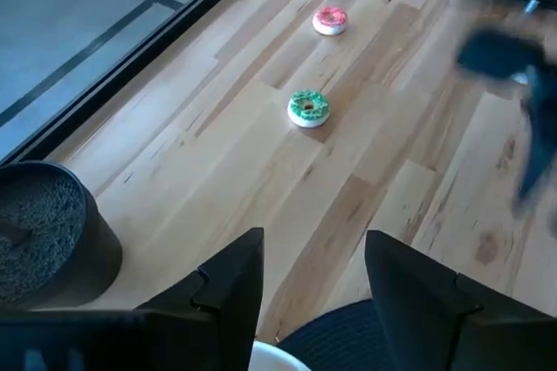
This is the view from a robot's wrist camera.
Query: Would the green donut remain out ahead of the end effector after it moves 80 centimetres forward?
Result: No.
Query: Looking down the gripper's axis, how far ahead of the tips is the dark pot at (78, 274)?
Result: ~12.0 centimetres.
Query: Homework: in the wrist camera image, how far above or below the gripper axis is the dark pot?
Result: Down 9.4 centimetres.
